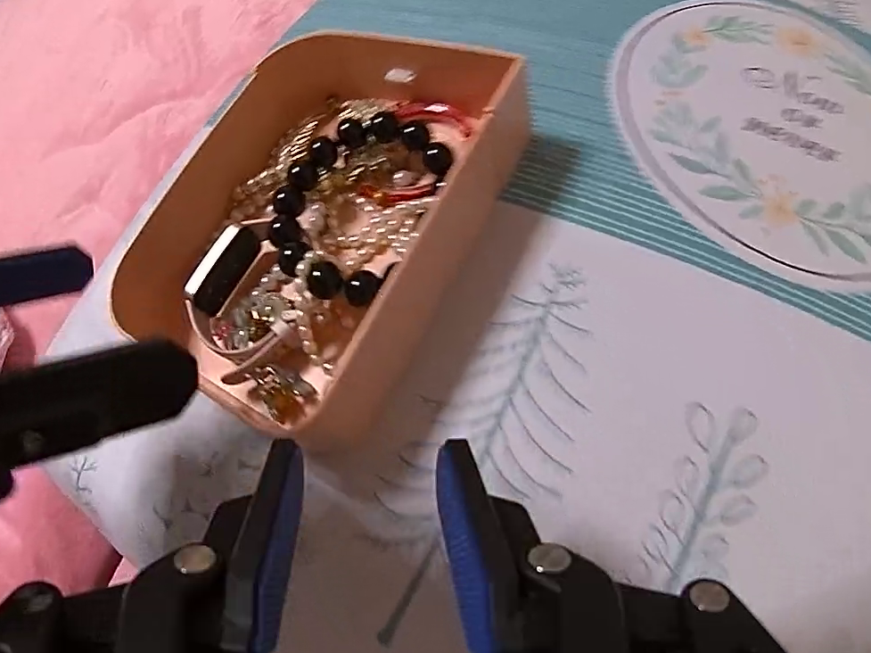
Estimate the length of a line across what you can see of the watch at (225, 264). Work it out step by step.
Real size ≈ 4.5 cm
Edges: (194, 310), (251, 227)
Size in pixels = √((251 - 194)² + (310 - 227)²) = 101 px
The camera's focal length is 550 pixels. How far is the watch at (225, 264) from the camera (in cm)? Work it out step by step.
Distance from the camera = focal length × real size / size in pixels = 550 × 4.5 / 101 = 24.5 cm
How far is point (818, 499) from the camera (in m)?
0.141
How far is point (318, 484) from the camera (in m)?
0.208
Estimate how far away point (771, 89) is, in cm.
21.3
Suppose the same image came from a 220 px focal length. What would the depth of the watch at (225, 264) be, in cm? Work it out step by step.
Distance from the camera = focal length × real size / size in pixels = 220 × 4.5 / 101 = 9.8 cm
